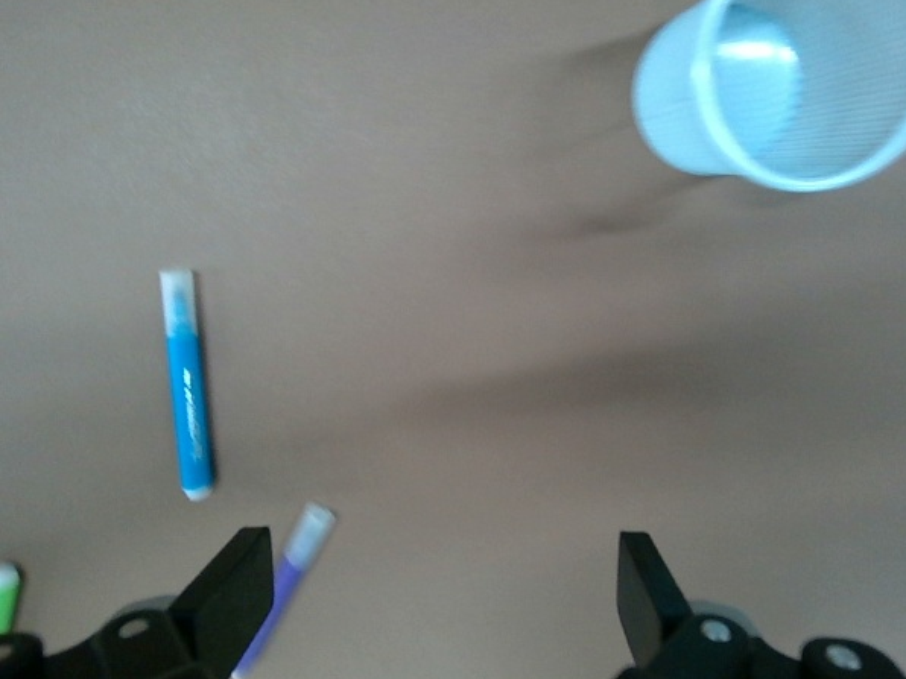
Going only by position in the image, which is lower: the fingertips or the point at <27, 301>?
The fingertips.
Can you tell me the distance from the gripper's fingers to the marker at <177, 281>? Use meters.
Approx. 0.234 m.
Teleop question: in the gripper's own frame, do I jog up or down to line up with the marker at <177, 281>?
Up.
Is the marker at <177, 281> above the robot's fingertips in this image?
Yes.
